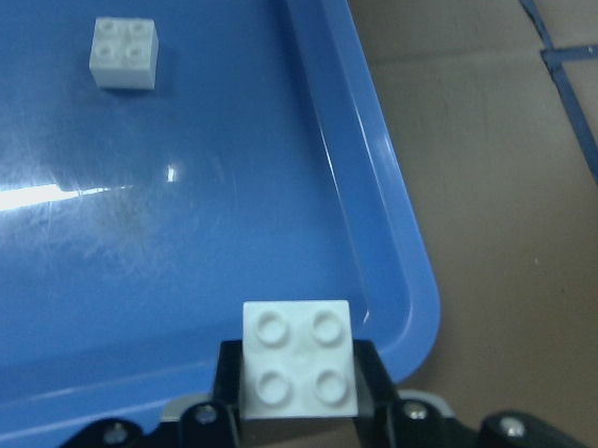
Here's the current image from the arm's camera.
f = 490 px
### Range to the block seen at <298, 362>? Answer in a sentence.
The distance between the lens and the block seen at <298, 362> is 5.5 inches.

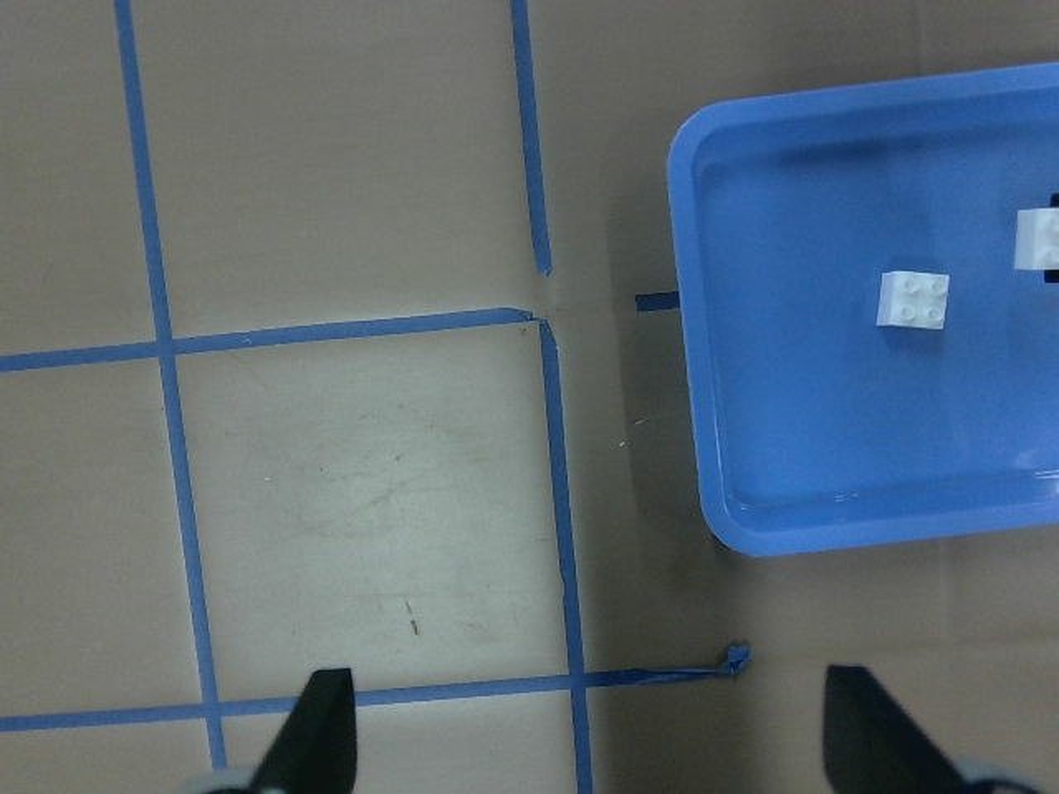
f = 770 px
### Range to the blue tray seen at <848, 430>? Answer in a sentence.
The distance between the lens and the blue tray seen at <848, 430> is 18.9 inches.

